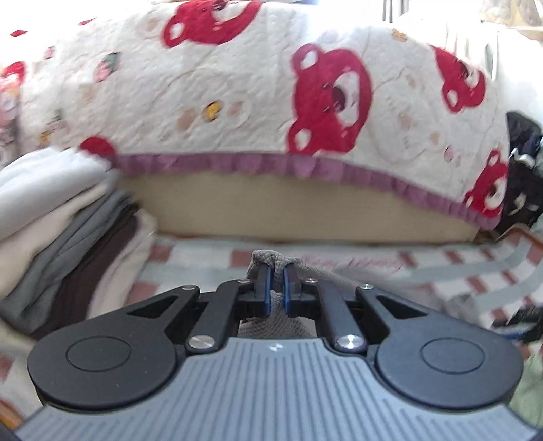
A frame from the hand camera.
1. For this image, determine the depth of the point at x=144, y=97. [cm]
45.4 cm.
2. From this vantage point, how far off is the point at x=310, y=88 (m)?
0.469 m.
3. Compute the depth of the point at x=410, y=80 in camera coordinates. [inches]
18.9 in.
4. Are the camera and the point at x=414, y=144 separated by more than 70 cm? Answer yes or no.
No.
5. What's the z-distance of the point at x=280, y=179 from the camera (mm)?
560 mm.
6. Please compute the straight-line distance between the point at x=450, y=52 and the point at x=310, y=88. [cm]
45.2 cm.
